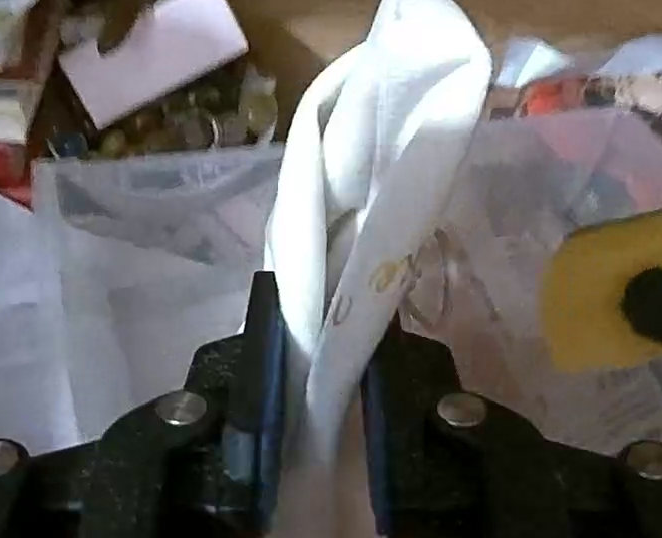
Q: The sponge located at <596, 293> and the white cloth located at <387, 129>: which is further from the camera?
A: The sponge.
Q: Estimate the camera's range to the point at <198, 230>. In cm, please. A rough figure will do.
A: Estimated at 25 centimetres.
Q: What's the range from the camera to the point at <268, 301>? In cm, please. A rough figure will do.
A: I'd say 11 centimetres.
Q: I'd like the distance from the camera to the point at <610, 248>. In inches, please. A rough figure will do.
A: It's roughly 6 inches from the lens.
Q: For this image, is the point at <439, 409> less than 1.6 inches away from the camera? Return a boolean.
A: false
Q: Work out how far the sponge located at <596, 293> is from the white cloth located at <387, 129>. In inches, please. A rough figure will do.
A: Looks like 4 inches.
